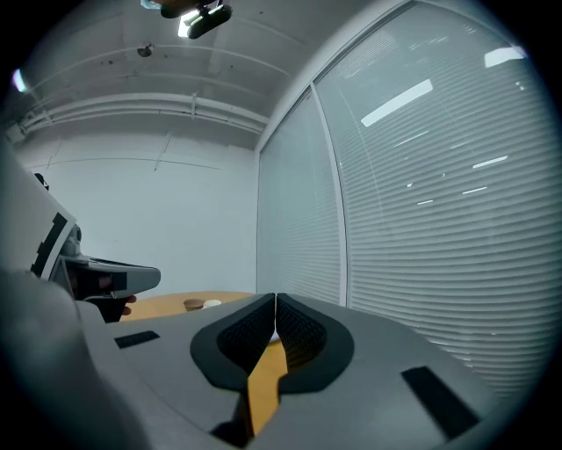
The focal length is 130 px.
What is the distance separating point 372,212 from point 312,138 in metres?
0.650

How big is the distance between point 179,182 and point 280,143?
1.282 meters

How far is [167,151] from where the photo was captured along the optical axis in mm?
1310

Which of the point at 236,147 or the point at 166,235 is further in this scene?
the point at 236,147

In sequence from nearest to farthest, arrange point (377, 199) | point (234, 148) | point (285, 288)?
point (377, 199), point (285, 288), point (234, 148)

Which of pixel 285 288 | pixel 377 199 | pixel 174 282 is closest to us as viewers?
pixel 377 199

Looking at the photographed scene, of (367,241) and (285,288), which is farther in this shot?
(285,288)

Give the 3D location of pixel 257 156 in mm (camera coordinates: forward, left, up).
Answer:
(1735, 285, 1015)

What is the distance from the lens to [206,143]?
1603 mm

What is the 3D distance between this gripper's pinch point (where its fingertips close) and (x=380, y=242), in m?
0.481

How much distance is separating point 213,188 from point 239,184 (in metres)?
0.362

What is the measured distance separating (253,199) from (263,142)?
0.791m

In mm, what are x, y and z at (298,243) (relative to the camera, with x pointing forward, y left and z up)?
(845, -131, -95)

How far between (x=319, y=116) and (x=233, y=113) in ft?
4.205

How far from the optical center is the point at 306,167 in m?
0.813

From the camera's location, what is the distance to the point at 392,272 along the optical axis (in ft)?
1.164

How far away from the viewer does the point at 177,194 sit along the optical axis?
4.412ft

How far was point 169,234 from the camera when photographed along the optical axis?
1.247 meters

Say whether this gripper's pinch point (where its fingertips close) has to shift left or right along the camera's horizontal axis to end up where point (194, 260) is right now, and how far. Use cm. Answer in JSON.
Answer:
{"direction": "left", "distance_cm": 94.3}

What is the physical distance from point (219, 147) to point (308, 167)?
63.52 inches

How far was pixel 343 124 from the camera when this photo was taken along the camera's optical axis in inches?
21.62

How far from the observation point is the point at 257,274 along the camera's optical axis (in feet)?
4.570

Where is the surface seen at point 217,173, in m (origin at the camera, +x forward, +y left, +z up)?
(1.638, 0.823, 0.747)

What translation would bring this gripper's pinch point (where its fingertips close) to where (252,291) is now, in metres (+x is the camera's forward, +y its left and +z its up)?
(1.275, 0.275, -0.648)

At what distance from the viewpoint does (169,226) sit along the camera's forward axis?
49.60 inches

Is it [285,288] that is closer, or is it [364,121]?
[364,121]

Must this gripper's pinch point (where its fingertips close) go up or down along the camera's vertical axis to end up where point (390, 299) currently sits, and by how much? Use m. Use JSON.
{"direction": "down", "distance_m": 0.190}
